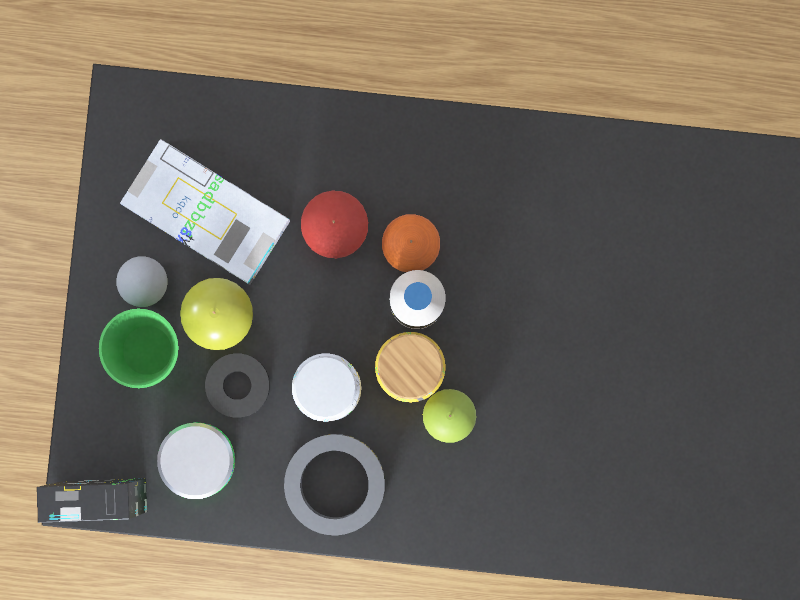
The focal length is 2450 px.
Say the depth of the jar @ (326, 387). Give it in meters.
It's roughly 2.63 m from the lens.
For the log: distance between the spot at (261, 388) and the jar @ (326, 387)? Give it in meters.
I'd say 0.14 m.
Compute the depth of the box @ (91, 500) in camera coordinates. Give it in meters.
The camera is 2.58 m from the box @ (91, 500).
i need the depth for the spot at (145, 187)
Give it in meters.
Roughly 2.74 m from the viewpoint.
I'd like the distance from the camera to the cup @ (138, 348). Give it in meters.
It's 2.76 m away.
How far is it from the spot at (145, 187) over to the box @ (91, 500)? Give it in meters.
Straight line: 0.38 m.
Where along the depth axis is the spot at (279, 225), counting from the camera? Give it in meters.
About 2.74 m.
